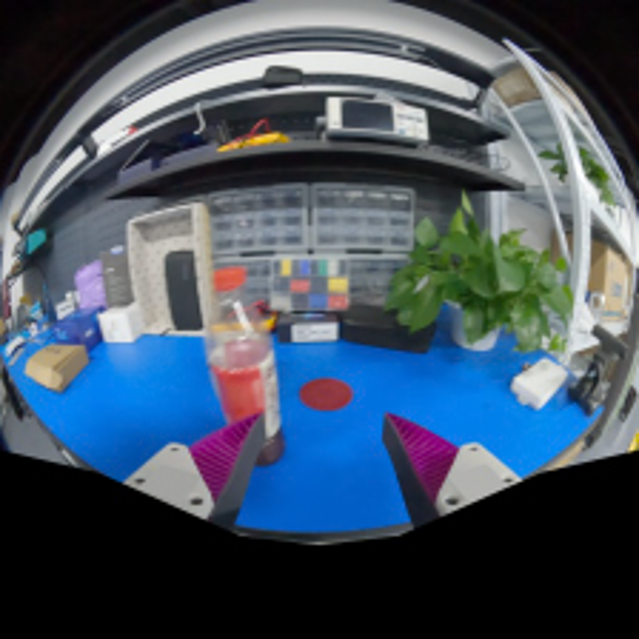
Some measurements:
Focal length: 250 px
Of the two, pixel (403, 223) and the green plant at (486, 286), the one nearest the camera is the green plant at (486, 286).
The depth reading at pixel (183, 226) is 0.59 m.
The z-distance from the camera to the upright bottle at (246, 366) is 0.21 m.
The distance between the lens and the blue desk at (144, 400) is 0.36 m.
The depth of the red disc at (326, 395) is 0.41 m.
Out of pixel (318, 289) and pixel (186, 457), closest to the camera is pixel (186, 457).
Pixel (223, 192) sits 0.58 m from the camera.
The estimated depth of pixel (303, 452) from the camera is 0.29 m.
